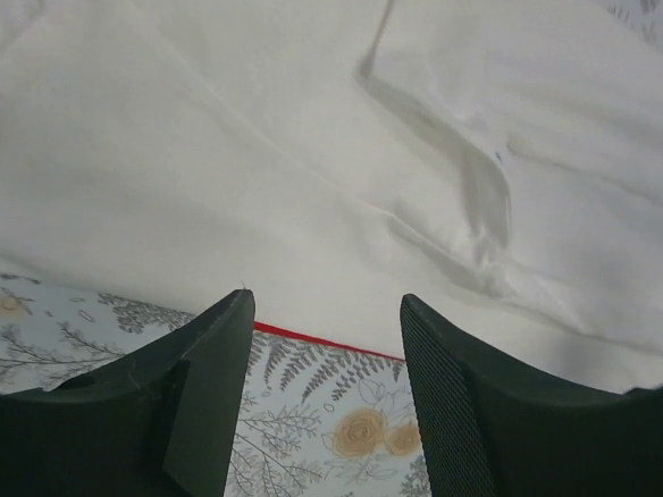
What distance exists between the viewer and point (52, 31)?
181 mm

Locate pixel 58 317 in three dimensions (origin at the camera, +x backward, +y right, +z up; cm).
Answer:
(-21.5, -13.4, -3.4)

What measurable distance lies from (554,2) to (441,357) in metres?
0.27

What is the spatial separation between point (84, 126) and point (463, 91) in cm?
19.7

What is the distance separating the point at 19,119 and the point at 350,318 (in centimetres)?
19.6

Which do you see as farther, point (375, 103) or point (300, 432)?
point (300, 432)

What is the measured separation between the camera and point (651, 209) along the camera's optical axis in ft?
1.13

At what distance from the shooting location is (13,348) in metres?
0.21

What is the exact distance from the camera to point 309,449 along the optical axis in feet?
0.97

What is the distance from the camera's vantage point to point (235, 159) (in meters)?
0.22

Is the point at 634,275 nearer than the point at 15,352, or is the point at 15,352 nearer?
the point at 15,352

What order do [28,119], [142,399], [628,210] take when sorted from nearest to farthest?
[142,399] → [28,119] → [628,210]

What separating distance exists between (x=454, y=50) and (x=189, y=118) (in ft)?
0.49

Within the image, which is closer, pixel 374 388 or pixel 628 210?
pixel 374 388

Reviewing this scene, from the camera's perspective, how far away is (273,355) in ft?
0.87

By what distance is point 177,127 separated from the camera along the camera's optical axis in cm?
20.9

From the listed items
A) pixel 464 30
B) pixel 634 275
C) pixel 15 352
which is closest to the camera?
pixel 15 352

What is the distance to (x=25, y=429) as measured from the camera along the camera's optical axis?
0.04 metres

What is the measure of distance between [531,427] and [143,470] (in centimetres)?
5.4

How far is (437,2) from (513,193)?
0.419 ft

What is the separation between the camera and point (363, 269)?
0.27 metres

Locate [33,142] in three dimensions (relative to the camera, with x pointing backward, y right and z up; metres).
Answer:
(-0.190, -0.130, 0.046)

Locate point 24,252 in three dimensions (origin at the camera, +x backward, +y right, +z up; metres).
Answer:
(-0.201, -0.141, -0.002)
